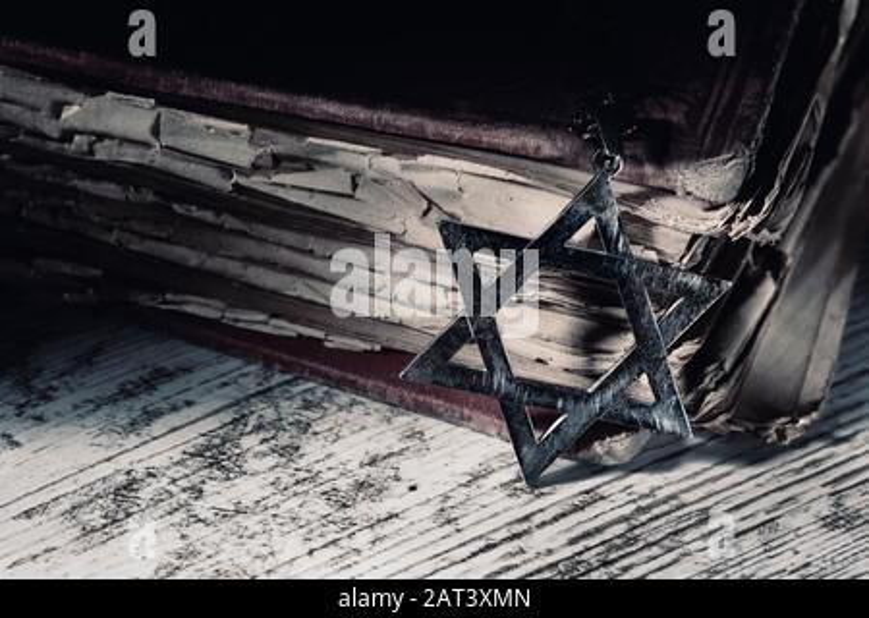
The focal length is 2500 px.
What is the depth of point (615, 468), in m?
0.338
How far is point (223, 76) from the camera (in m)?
0.350
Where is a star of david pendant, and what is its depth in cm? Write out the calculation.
Location: (580, 263)
Opposite edges: (406, 379), (727, 282)
Apparent size = √((727 - 406)² + (379 - 282)²) = 335 px
True size ≈ 4.4 cm
Depth = focal length × true size / apparent size = 2500 × 4.4 / 335 = 32.8 cm
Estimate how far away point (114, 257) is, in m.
0.377
